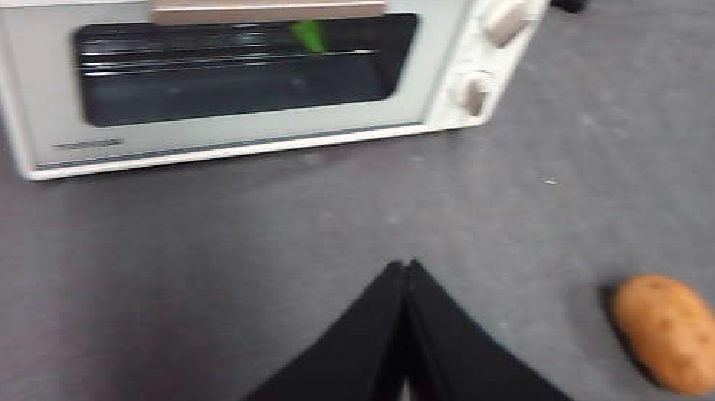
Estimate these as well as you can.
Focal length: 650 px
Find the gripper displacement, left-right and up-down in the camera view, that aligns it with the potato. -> 18.7 cm right / 20.8 cm down
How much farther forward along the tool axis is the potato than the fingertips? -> 28.1 cm
